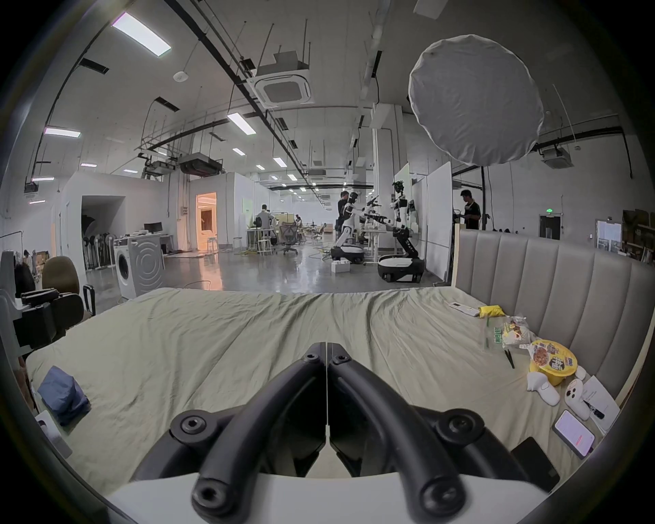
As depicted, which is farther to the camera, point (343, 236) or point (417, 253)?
point (343, 236)

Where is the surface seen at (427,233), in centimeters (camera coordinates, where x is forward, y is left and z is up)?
(321.1, -180.9, 53.1)

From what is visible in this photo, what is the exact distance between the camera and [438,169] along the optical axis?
8.184 ft

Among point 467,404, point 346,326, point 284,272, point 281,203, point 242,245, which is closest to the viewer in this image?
point 467,404

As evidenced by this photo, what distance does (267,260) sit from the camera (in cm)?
487.2

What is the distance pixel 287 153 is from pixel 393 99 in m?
4.231

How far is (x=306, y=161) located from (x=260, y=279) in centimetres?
660.2

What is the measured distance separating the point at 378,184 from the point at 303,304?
18.922 feet

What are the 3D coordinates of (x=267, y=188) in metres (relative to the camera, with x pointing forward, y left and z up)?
(7.572, 2.565, 3.110)

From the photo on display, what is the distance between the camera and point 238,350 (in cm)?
50.6

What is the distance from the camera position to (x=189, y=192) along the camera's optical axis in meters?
6.260

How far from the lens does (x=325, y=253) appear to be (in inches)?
208.63

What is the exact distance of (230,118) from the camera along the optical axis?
127.41 inches

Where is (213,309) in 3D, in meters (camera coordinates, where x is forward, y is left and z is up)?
(0.774, 0.523, -0.215)

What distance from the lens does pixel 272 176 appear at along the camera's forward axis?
744.4 cm

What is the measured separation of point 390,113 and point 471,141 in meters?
6.273

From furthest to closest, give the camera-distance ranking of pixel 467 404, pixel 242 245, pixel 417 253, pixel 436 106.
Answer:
pixel 242 245 > pixel 417 253 > pixel 436 106 > pixel 467 404

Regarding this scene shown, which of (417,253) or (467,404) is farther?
(417,253)

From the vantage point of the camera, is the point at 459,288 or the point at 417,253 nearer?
the point at 459,288

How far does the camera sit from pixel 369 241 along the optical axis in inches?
183.16

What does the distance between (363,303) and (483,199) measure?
4.019ft

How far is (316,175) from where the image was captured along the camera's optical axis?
744.0 cm

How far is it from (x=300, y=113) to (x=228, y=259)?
218.09 inches
